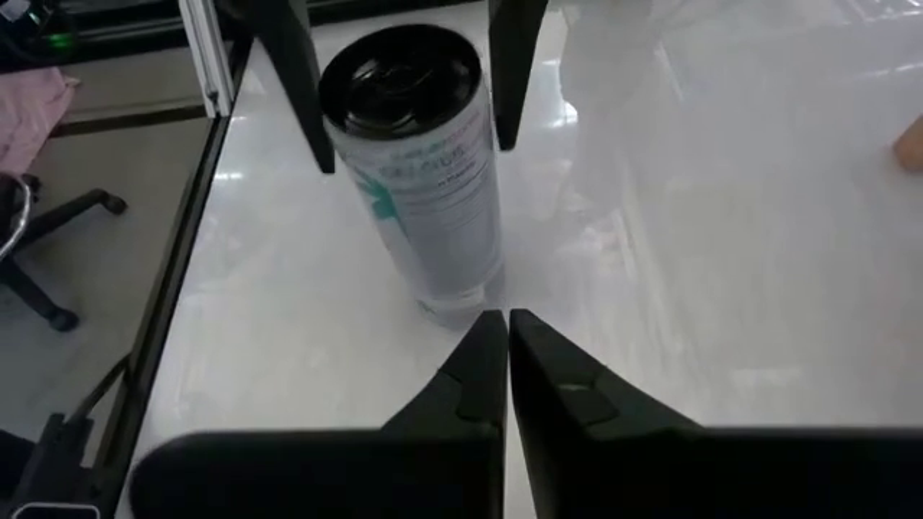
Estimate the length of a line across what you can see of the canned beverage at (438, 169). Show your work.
True size ≈ 5.0 cm
Edges: (359, 189), (492, 156)
Size in the image = √((492 − 359)² + (189 − 156)²) = 137 px
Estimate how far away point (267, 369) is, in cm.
28.6
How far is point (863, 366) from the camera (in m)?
0.24
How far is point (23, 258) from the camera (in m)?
1.55
